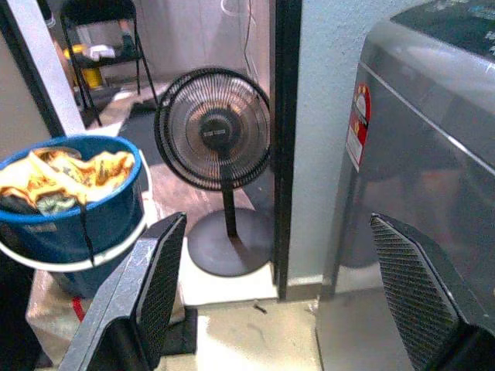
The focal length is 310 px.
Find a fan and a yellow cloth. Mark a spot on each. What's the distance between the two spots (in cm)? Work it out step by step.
Fan: pixel (212, 120), depth ~ 80.3 cm
Yellow cloth: pixel (50, 173), depth ~ 65.2 cm
Offset in the image plane ~ 34.9 cm
Depth offset = 80.3 - 65.2 = 15.1 cm
Total distance = sqrt(offset in the image plane**2 + depth offset**2) = sqrt(34.9**2 + 15.1**2) = 38.0 cm
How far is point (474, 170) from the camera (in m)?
0.228
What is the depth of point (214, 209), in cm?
122.9
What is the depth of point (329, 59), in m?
0.539
